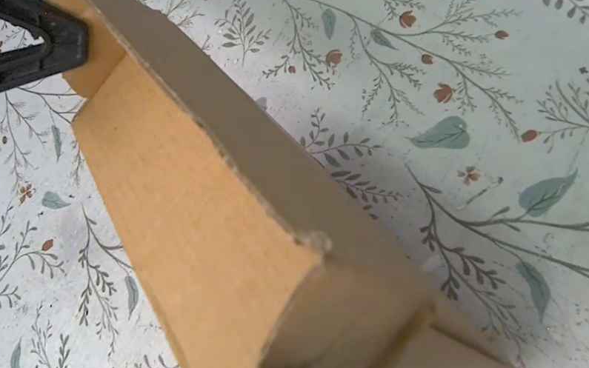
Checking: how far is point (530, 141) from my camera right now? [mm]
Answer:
approximately 277 mm
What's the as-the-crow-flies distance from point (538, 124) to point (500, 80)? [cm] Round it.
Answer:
approximately 3 cm
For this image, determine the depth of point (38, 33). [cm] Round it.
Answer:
approximately 17 cm
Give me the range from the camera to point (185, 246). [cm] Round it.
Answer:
approximately 14 cm
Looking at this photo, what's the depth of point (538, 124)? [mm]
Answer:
approximately 277 mm
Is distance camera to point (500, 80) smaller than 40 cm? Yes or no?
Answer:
yes
